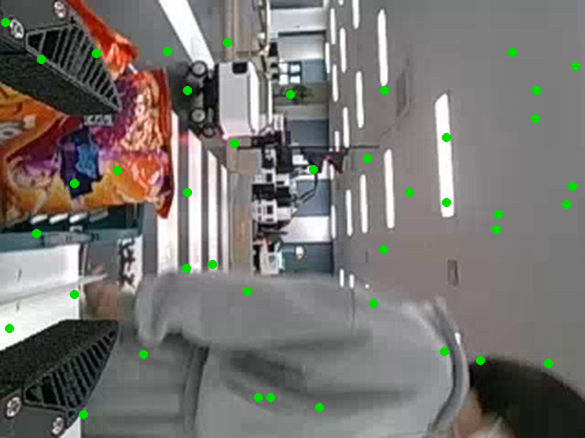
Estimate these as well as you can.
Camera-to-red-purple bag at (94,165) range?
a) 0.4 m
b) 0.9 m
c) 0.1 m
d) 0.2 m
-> a) 0.4 m
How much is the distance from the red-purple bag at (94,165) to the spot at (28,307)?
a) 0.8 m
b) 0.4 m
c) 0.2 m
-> c) 0.2 m
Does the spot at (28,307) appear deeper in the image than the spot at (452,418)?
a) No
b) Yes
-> a) No
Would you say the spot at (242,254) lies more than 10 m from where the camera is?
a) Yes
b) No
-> b) No
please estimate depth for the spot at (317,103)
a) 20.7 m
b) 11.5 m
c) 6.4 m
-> b) 11.5 m
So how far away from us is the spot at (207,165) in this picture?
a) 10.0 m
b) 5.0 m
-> b) 5.0 m
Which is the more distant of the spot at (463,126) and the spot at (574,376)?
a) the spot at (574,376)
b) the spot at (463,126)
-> b) the spot at (463,126)
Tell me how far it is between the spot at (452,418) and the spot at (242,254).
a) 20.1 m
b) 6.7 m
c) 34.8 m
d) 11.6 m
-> b) 6.7 m
